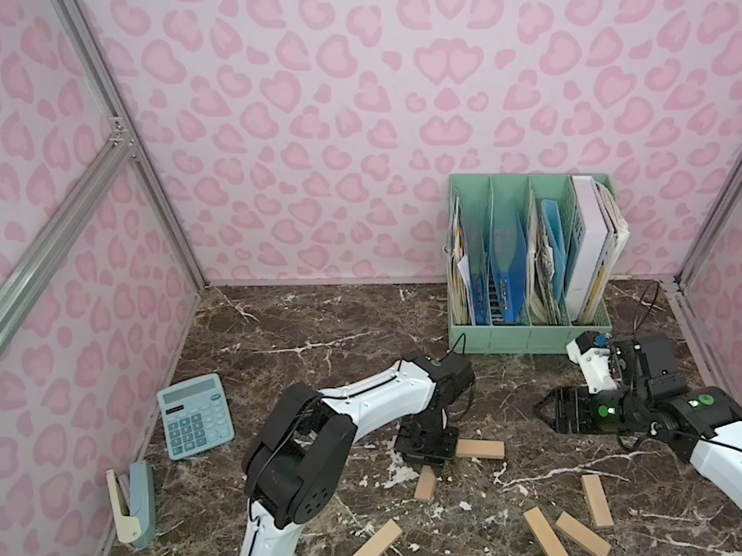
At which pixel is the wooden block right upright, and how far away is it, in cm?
(597, 501), 88.4 cm
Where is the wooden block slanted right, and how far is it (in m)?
(572, 527), 0.852 m
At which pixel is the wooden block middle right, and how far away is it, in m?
(541, 527), 0.853 m
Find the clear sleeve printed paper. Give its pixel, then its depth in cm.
(463, 192), 106.6 cm
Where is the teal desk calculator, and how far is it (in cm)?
(195, 417), 98.2 cm
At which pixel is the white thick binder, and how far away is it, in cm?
(587, 292), 106.3 cm
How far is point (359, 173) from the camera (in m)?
1.060
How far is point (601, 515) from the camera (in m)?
0.867
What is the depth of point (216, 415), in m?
0.985
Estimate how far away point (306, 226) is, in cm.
115.0
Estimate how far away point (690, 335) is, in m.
1.148
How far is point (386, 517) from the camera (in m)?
0.874
